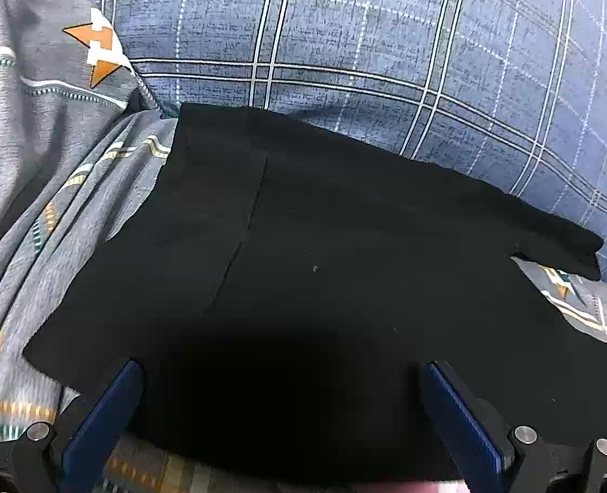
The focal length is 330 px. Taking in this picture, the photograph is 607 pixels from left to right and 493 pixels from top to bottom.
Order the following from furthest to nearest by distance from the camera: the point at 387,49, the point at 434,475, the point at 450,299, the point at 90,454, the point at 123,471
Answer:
the point at 387,49 > the point at 450,299 > the point at 434,475 > the point at 123,471 > the point at 90,454

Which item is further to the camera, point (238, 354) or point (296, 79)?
point (296, 79)

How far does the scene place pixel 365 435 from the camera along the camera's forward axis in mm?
118

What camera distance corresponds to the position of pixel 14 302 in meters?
0.111

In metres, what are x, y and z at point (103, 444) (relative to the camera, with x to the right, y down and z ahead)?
(-0.056, 0.055, 0.069)

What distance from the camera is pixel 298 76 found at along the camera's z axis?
27.8cm

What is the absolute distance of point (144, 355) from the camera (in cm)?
11.4

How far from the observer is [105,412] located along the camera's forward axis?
74 millimetres

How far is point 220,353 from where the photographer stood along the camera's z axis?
12.4 centimetres

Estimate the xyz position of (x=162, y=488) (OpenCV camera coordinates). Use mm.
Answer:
(-50, 87, 89)

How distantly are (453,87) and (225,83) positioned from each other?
22.3cm

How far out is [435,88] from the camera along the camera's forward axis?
0.933ft

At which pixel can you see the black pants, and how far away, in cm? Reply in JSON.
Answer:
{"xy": [340, 298], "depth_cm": 15.6}

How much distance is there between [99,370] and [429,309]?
15.8cm

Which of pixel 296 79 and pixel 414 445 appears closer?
pixel 414 445

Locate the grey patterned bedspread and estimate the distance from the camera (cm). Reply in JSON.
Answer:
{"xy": [14, 255], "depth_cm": 12.2}

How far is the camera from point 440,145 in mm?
321

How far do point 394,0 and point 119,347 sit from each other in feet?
1.117

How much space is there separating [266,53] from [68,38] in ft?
0.583
